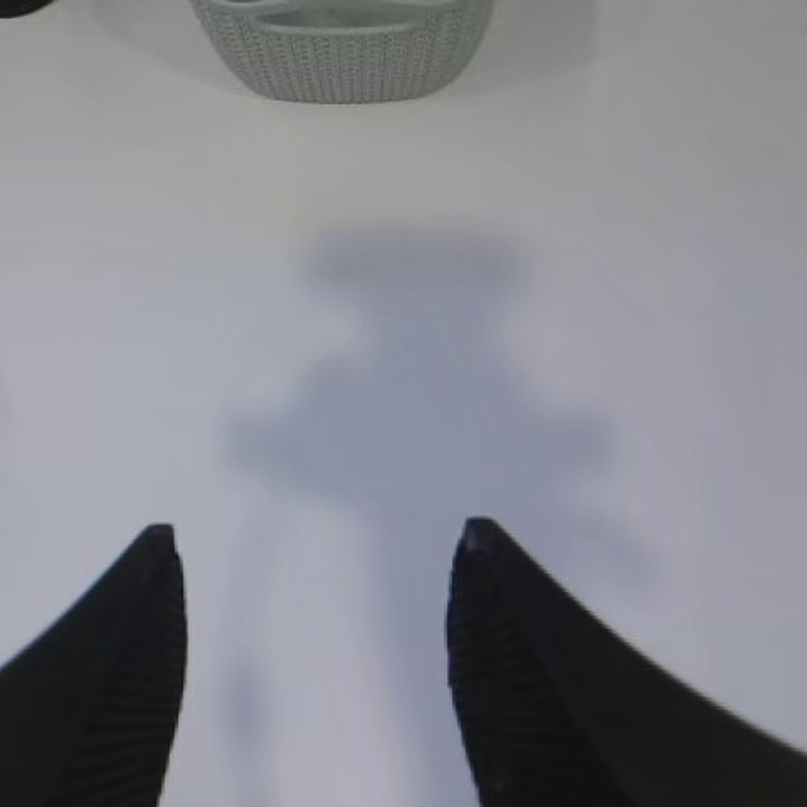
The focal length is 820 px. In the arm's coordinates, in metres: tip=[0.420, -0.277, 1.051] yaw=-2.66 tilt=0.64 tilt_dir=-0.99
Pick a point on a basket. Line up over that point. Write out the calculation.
Basket: pixel (342, 37)
Where the gripper would land: (345, 544)
Error right in the picture ≈ 0.004 m
Error up in the picture ≈ 0.226 m
Picture right, in the arm's axes = (cos(yaw), sin(yaw)) = (cos(-2.66), sin(-2.66)) = (-0.886, -0.463)
Picture up, in the arm's axes = (-sin(yaw), cos(yaw)) = (0.463, -0.886)
Move = error right × picture right + error up × picture up = 0.004 × (-0.886, -0.463) + 0.226 × (0.463, -0.886) = (0.101, -0.202) m
Goal = tip + move = (0.420, -0.277) + (0.101, -0.202) = (0.521, -0.479) m
Distance to move = √(0.101² + (-0.202)²) = 0.226 m
Lined up already (within 0.02 m)? 0.226 ≥ 0.02, so no
